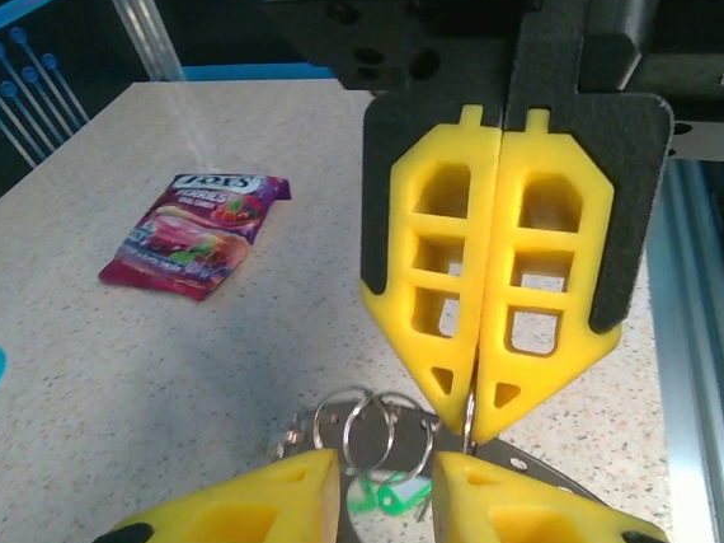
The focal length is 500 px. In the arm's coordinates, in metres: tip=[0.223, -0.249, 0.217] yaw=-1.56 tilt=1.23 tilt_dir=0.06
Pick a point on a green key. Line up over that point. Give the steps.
Green key: pixel (385, 496)
Going straight down, the gripper lands: below the image
Offset right in the image: about -0.028 m
Offset up in the image: about 0.074 m
Image right, in the arm's axes = (cos(yaw), sin(yaw)) = (cos(-1.56), sin(-1.56)) = (0.011, -1.000)
Image up, in the arm's axes = (-sin(yaw), cos(yaw)) = (1.000, 0.011)
Move = offset right * image right + offset up * image up = -0.028 * (0.011, -1.000) + 0.074 * (1.000, 0.011) = (0.074, 0.029) m
Target = tip + move = (0.223, -0.249) + (0.074, 0.029) = (0.297, -0.220) m
Length of the move = sqrt(0.074^2 + 0.029^2) = 0.079 m
Lined up before moving (within 0.02 m)? 0.079 >= 0.02, so no
